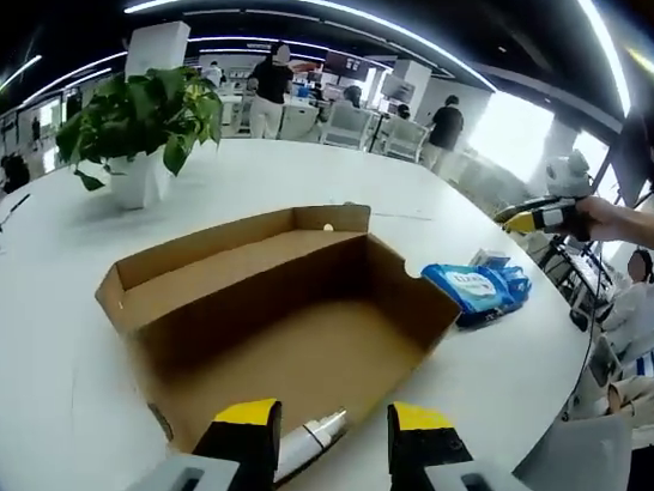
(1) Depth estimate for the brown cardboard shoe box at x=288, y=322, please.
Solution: I'd estimate 0.28 meters.
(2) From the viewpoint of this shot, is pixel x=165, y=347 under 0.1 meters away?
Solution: No.
